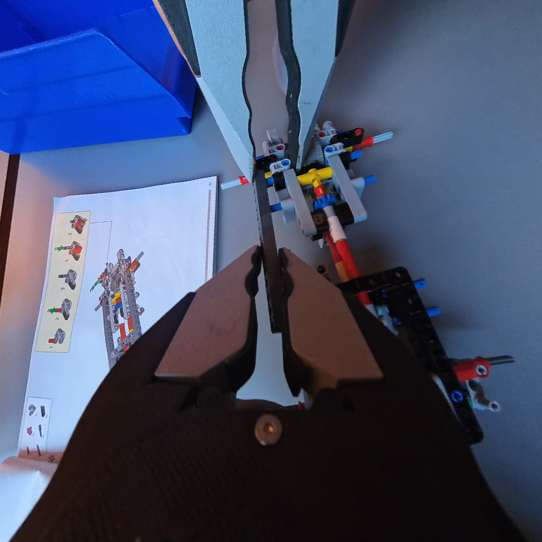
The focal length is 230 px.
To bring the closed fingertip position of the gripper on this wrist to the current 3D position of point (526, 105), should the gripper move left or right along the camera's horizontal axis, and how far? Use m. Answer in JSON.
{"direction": "right", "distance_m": 0.193}

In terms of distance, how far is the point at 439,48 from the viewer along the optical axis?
0.194 meters

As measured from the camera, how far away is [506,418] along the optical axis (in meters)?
0.143

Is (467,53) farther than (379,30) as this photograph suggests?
No

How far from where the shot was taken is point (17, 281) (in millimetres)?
257

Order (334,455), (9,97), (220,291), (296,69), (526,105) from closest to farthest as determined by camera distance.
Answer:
1. (334,455)
2. (220,291)
3. (296,69)
4. (526,105)
5. (9,97)

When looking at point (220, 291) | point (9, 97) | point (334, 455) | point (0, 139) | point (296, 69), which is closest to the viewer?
point (334, 455)

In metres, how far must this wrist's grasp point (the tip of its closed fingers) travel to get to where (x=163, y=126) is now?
0.182

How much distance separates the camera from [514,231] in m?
0.160

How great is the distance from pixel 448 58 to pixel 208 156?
22.4 centimetres

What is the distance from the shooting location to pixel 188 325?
0.262 feet

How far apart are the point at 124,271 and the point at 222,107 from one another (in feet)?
0.586

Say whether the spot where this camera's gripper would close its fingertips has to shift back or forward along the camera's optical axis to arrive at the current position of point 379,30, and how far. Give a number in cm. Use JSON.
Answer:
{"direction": "forward", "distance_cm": 5.8}

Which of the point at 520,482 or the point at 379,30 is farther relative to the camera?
the point at 379,30

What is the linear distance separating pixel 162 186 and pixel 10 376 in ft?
0.823

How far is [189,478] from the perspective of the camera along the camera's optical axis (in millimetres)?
43

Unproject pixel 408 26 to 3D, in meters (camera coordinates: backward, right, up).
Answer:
(-0.204, 0.123, 0.220)

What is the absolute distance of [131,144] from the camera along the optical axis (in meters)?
0.254

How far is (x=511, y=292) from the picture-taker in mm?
154

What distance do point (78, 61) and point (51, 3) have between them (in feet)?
0.888

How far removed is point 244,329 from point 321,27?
0.481 ft

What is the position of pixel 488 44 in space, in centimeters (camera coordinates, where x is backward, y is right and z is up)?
(-18.6, 17.8, 18.5)

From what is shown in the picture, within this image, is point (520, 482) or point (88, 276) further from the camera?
point (88, 276)

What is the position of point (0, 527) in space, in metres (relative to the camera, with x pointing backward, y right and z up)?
(-0.187, -0.222, -0.210)

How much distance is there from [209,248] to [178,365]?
0.150 m

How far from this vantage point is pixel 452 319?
159 mm

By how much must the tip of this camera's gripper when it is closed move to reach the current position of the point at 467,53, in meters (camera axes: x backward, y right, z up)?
(-0.036, 0.163, 0.165)
